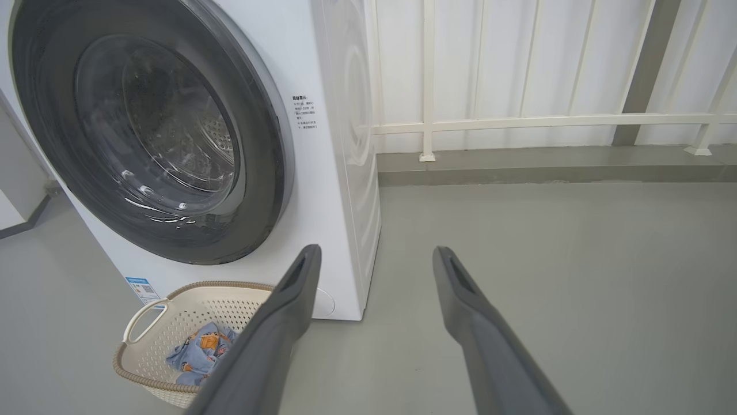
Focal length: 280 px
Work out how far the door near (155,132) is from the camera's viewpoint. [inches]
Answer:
About 20.8 in from the camera.
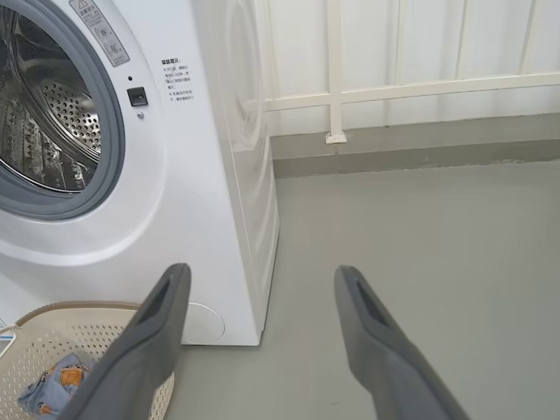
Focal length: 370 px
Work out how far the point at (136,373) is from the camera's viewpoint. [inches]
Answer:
About 2.8 in from the camera.
